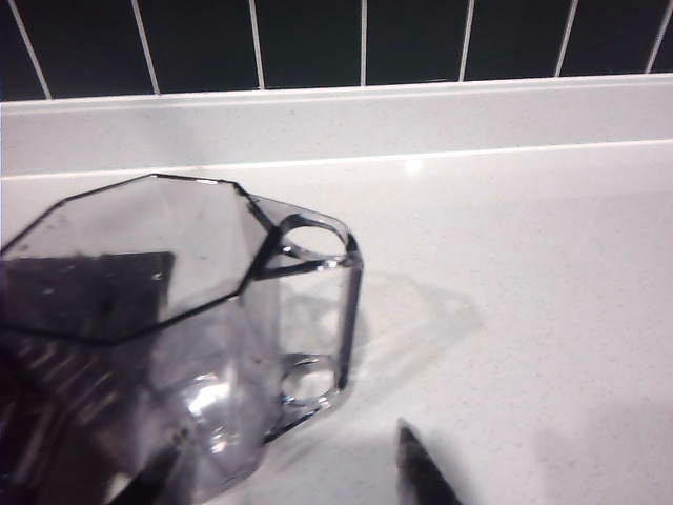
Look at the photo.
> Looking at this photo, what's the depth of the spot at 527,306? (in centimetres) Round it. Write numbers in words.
Twenty-six centimetres
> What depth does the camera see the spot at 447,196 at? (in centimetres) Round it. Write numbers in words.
Thirty-five centimetres
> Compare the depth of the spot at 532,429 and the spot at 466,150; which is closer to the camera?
The spot at 532,429
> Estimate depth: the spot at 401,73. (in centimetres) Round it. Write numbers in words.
Thirty-seven centimetres
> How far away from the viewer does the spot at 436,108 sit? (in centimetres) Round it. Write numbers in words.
Thirty-seven centimetres
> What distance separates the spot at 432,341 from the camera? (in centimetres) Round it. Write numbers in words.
Twenty-four centimetres
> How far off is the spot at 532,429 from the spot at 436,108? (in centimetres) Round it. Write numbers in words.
Twenty-five centimetres
